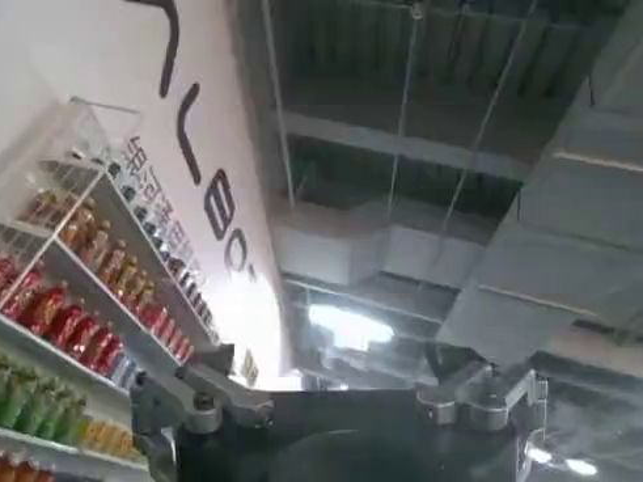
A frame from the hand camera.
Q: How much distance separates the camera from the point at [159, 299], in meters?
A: 1.89
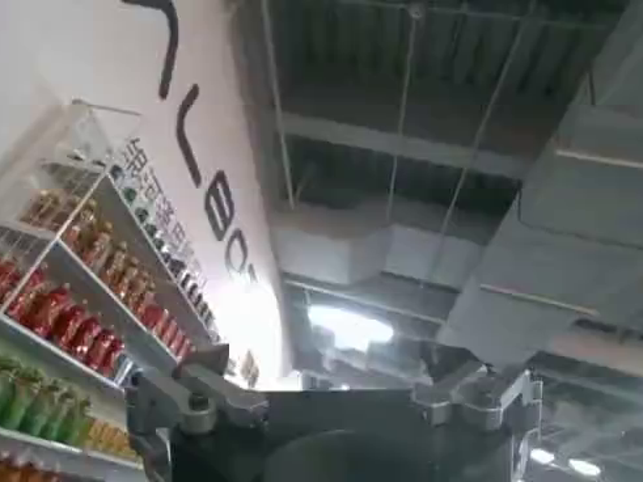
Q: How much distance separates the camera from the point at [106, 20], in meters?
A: 1.46
